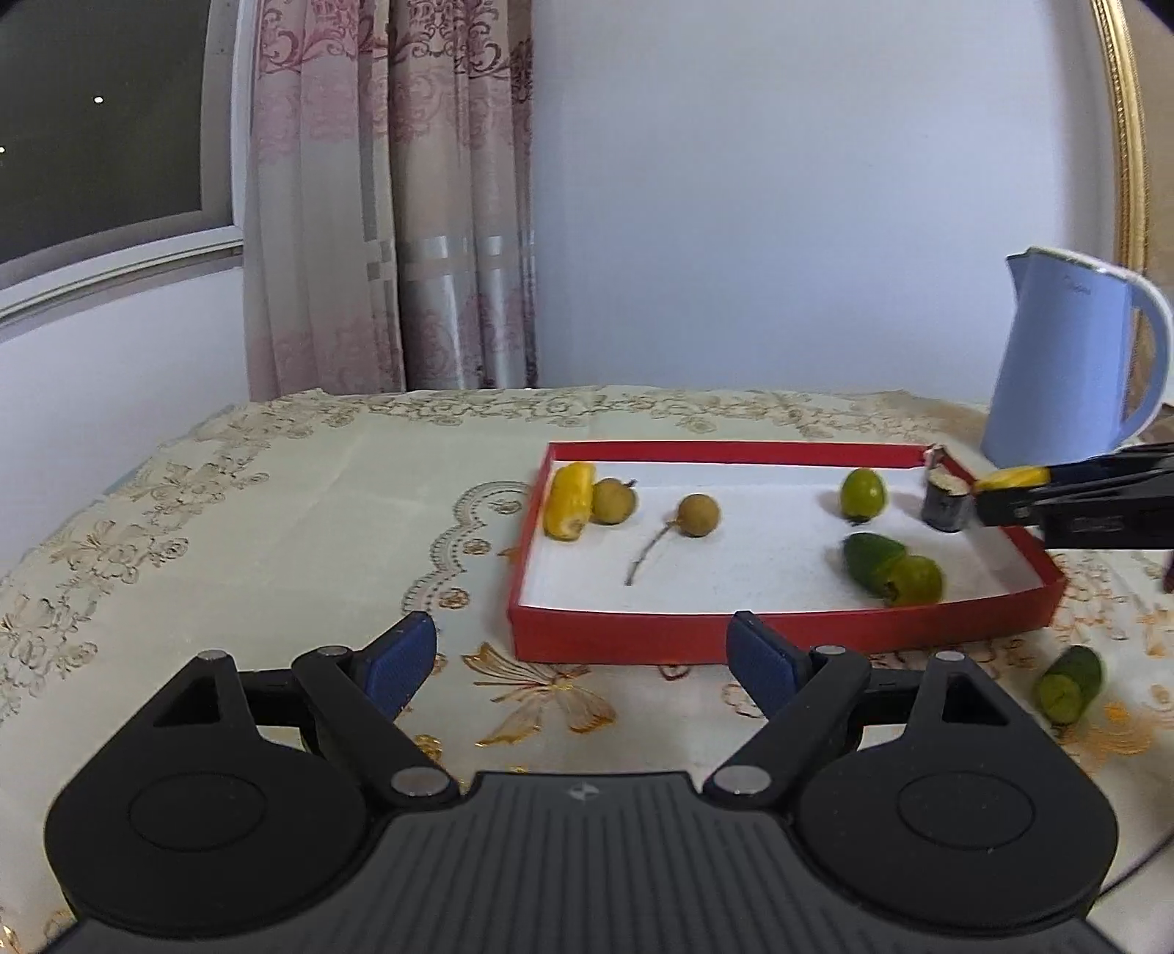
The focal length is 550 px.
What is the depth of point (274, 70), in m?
0.56
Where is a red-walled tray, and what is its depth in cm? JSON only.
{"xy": [772, 555], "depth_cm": 31.9}
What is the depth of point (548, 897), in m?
0.04
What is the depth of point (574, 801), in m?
0.06
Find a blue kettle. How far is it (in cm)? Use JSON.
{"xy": [1041, 419], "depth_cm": 38.0}
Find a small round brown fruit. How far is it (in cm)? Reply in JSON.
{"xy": [613, 498], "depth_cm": 34.4}
